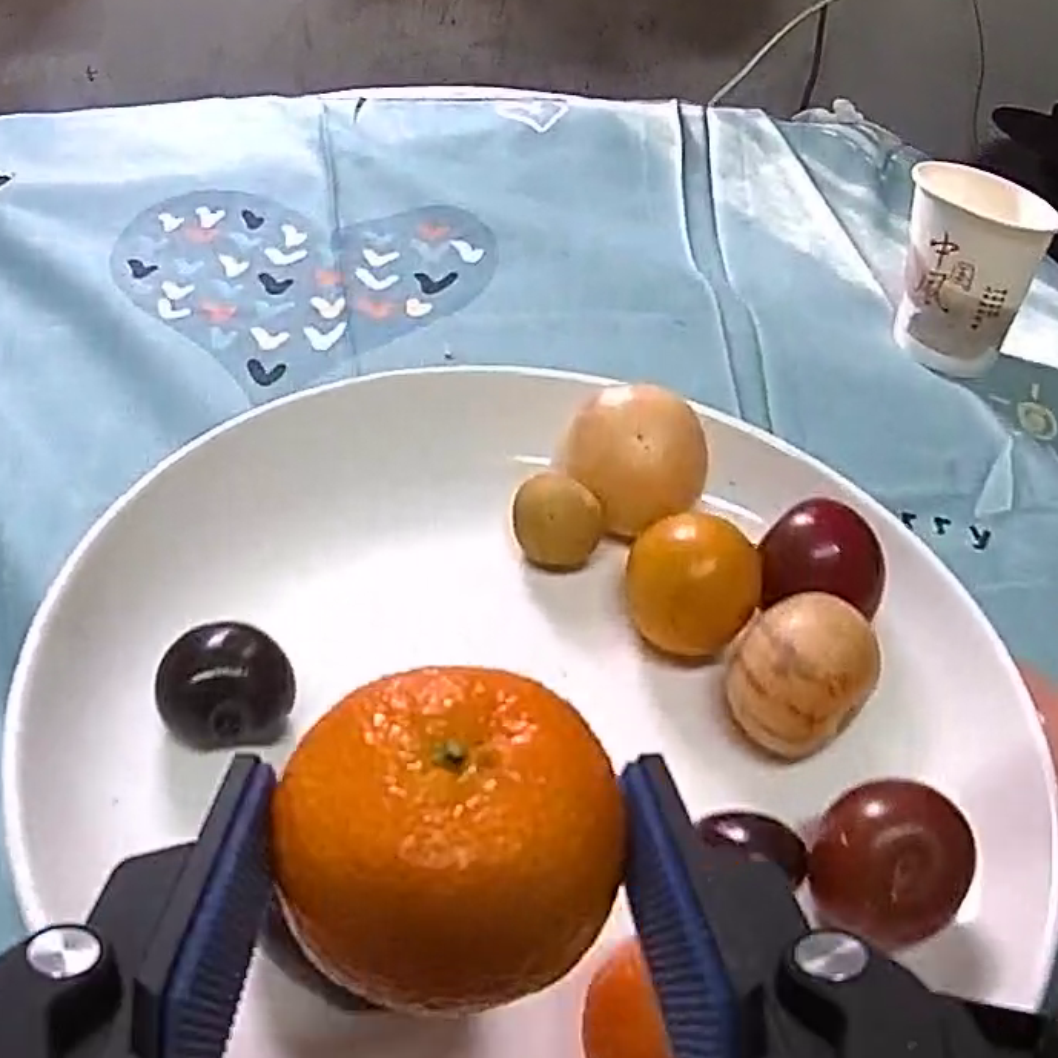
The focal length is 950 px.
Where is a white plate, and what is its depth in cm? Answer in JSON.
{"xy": [346, 519], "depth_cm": 27.4}
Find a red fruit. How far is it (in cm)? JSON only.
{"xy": [814, 547], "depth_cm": 24.6}
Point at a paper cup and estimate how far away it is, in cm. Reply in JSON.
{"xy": [977, 241], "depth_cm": 33.9}
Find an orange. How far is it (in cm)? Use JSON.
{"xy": [447, 810], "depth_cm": 10.1}
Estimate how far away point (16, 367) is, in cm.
33.0
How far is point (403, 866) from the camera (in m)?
0.098
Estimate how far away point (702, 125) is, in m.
0.533
